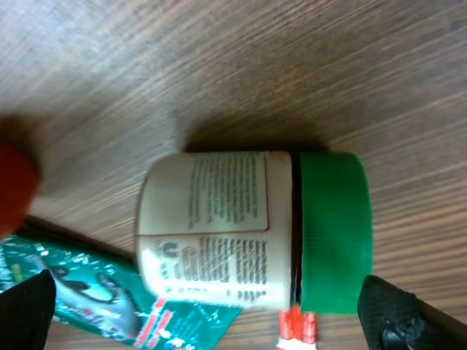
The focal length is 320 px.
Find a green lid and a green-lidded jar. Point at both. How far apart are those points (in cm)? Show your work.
Green lid: at (337, 262), depth: about 11.4 cm
Green-lidded jar: at (254, 220), depth: about 11.7 cm
Offset in the image plane: about 3.3 cm
Depth offset = 11.7 - 11.4 = 0.3 cm
Total distance = sqrt(offset in the image plane^2 + depth offset^2) = sqrt(3.3^2 + 0.3^2) = 3.3 cm
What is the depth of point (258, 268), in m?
0.116
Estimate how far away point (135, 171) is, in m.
0.179
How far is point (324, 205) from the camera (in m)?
0.117
